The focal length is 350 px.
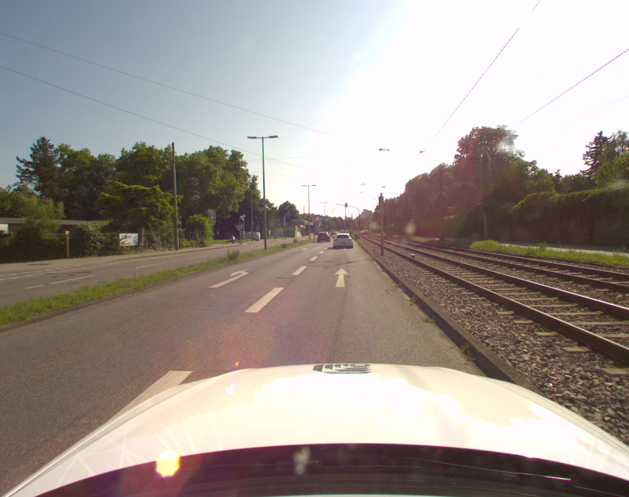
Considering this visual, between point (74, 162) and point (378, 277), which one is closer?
point (378, 277)

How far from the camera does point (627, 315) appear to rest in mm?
5422

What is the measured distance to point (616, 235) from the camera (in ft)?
60.1

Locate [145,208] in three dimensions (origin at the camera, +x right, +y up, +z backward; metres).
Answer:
(-14.62, 3.50, -31.60)

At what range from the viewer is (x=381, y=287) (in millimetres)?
9555

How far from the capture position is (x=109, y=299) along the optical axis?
8519 mm

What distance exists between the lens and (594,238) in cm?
1997

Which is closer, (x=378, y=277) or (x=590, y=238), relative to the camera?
(x=378, y=277)

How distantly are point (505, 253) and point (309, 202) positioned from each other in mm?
38151

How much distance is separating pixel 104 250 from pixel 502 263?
27693 millimetres

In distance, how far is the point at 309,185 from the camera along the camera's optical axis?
54.7m

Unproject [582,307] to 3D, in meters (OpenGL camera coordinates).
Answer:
(4.97, -1.07, -6.26)

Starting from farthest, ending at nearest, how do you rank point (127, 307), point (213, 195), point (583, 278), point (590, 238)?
1. point (213, 195)
2. point (590, 238)
3. point (583, 278)
4. point (127, 307)

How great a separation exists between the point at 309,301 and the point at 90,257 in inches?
992

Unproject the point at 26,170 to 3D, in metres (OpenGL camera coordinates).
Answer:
(-47.90, 13.04, -61.48)

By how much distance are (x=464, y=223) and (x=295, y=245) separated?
20.8 metres

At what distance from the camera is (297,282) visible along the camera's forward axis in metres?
10.9

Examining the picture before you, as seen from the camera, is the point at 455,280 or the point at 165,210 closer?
the point at 455,280

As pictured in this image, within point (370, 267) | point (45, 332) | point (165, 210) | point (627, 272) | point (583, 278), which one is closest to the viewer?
point (45, 332)

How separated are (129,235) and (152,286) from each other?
900 inches

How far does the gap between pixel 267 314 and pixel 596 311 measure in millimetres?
5858

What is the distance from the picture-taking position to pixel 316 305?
24.5 feet

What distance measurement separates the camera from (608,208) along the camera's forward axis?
1834 cm
